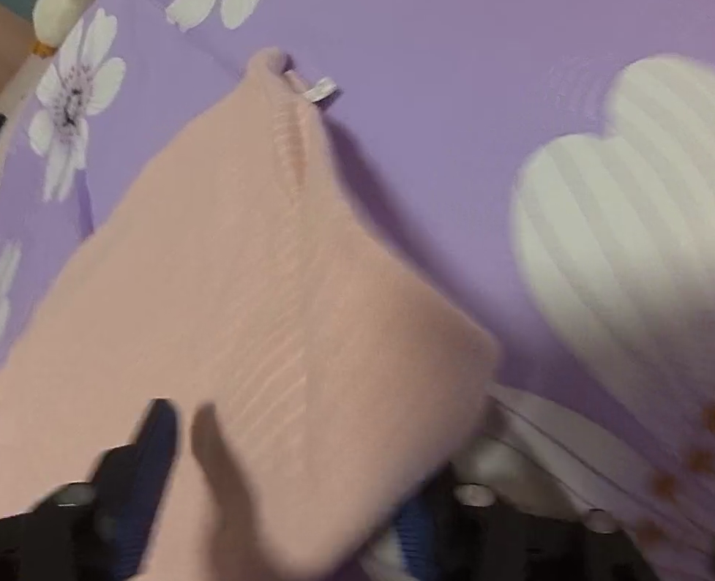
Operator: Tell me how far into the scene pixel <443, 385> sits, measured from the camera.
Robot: 9.7 cm
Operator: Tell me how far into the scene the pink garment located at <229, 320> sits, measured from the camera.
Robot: 15.2 cm
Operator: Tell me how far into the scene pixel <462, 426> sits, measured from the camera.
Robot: 9.4 cm
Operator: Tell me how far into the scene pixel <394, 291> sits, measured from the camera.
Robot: 11.3 cm
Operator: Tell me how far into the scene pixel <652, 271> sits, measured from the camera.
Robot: 9.2 cm
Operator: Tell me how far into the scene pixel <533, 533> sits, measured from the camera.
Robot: 7.3 cm
